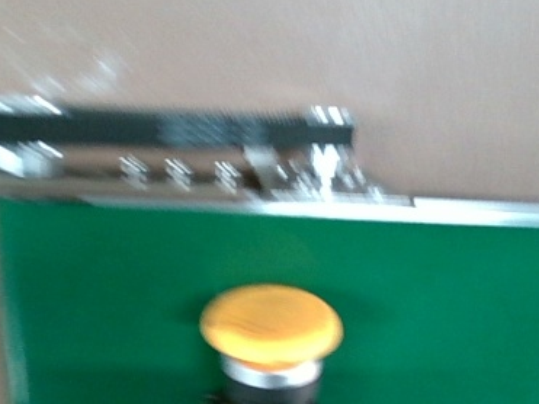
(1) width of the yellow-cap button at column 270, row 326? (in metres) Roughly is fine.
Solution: around 0.03 m
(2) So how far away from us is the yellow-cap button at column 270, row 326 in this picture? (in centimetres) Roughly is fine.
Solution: around 17 cm
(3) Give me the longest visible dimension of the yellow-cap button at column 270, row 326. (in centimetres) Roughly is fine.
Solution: around 5 cm
